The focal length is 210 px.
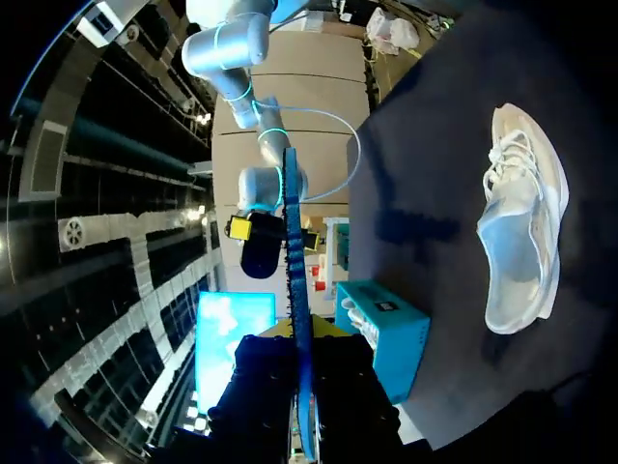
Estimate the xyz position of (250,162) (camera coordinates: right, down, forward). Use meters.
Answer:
(-0.602, -0.791, 2.029)

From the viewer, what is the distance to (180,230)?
237.65 inches

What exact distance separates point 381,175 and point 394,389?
0.651 meters

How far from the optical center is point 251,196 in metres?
0.451

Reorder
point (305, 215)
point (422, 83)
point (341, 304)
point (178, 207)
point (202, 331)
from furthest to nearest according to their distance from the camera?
1. point (178, 207)
2. point (305, 215)
3. point (202, 331)
4. point (341, 304)
5. point (422, 83)

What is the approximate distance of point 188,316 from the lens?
6.078 metres

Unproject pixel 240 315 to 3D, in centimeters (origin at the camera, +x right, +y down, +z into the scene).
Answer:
(-51.1, 61.0, 144.6)

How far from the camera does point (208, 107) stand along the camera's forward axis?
6.277 meters

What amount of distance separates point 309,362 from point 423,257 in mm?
448

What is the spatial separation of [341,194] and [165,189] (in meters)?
5.727

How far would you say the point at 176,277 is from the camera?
5642mm

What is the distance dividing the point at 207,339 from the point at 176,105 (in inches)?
274.82

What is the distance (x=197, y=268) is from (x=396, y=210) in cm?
795.0

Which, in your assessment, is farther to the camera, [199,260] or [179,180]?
[199,260]

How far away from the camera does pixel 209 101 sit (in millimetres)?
6060

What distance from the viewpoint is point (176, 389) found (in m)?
4.098

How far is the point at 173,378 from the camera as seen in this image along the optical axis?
13.769 ft

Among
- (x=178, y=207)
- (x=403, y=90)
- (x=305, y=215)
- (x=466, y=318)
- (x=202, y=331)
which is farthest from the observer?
(x=178, y=207)

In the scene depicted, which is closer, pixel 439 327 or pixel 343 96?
pixel 439 327

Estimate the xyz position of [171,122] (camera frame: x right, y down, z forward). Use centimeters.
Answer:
(-433.5, -366.7, 470.1)

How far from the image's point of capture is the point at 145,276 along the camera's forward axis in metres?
4.197

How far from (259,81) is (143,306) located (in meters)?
5.674

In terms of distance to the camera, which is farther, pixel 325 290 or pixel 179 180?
pixel 179 180
